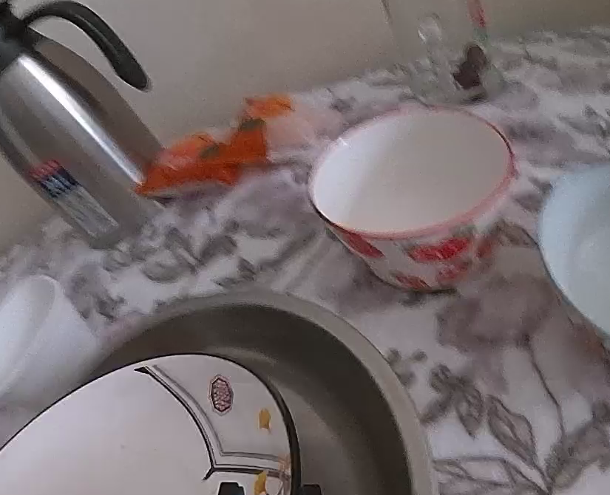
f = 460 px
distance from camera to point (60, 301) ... 29.6 centimetres
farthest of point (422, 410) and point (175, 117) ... point (175, 117)
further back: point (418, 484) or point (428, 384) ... point (428, 384)
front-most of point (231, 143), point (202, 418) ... point (202, 418)
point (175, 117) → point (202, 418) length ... 44.7 centimetres
